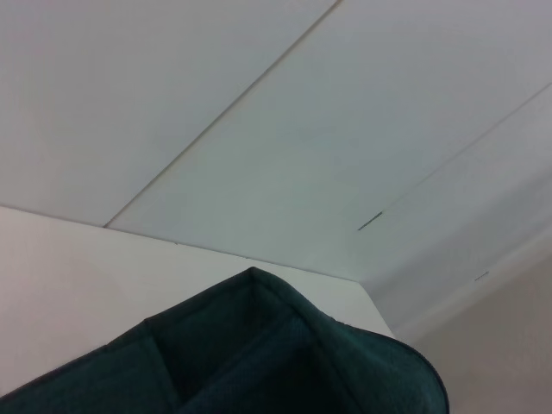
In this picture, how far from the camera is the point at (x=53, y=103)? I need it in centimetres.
approx. 35.0 centimetres
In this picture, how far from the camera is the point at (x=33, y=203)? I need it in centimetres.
approx. 41.8 centimetres
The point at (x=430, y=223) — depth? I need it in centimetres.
approx. 86.2 centimetres
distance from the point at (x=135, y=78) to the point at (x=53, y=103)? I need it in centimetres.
approx. 5.6 centimetres
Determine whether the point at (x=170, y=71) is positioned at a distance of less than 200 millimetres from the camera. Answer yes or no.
no
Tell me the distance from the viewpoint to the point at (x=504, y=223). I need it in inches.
approx. 41.1 inches
